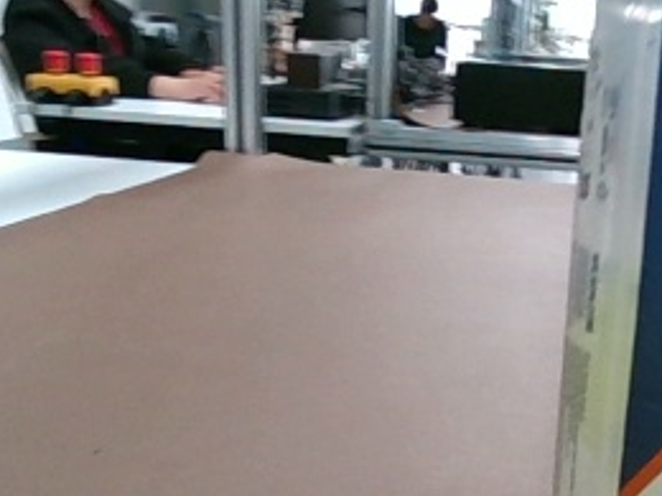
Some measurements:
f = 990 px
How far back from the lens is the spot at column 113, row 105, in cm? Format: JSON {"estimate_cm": 211.5}
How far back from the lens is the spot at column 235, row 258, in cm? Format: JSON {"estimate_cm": 85.1}
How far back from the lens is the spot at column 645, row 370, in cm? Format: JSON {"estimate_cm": 22.2}
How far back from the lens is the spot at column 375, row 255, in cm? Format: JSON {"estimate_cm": 86.8}
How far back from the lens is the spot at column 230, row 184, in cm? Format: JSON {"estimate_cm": 121.3}
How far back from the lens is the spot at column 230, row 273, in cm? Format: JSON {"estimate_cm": 80.1}
